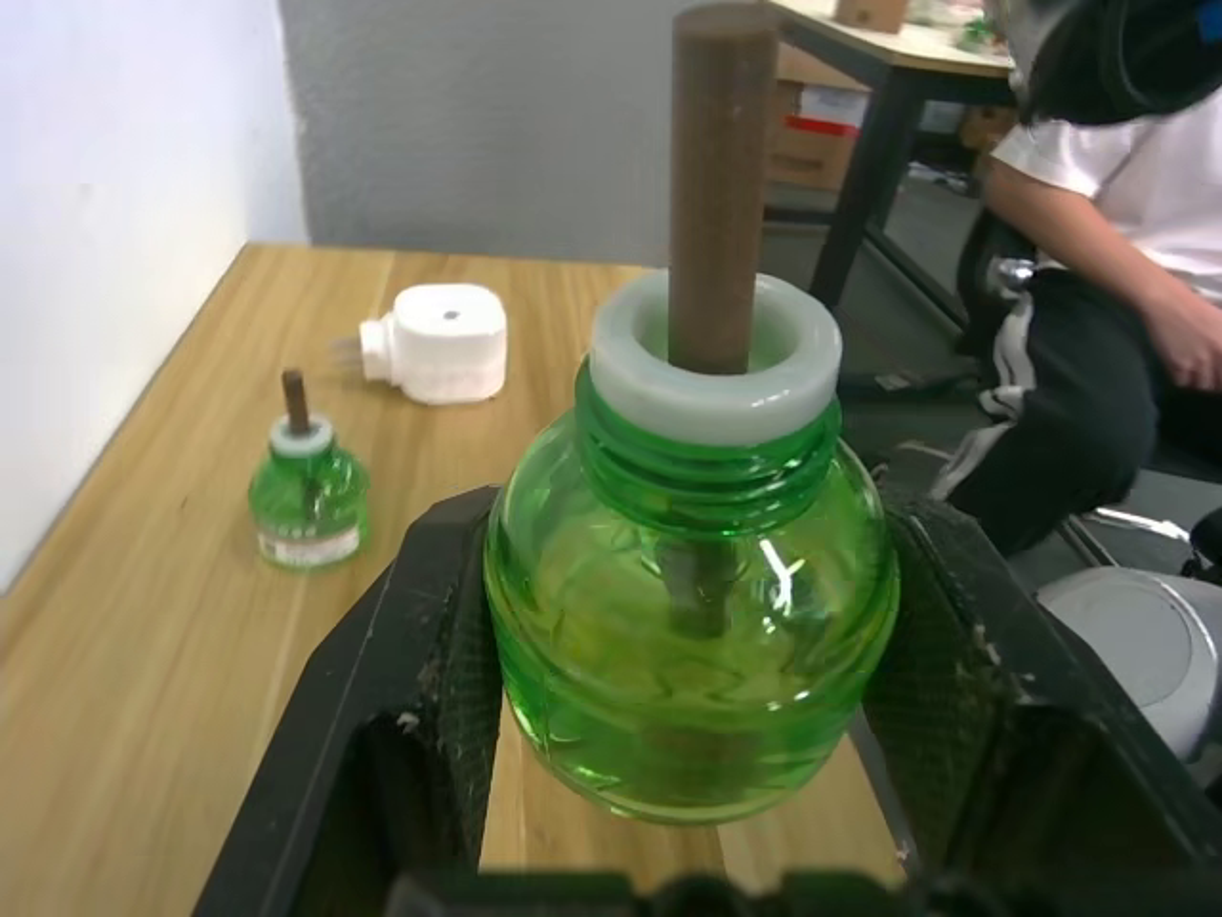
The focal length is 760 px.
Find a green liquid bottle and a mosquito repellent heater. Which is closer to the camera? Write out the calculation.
Green liquid bottle: pixel (690, 595), depth ≈ 6.9 cm
Mosquito repellent heater: pixel (436, 341), depth ≈ 36.2 cm
Comparison: 6.9 < 36.2
Answer: green liquid bottle
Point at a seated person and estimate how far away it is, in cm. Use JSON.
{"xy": [1129, 251], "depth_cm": 90.2}
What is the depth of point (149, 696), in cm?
24.9
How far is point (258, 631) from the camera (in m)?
0.27
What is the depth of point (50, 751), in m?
0.23
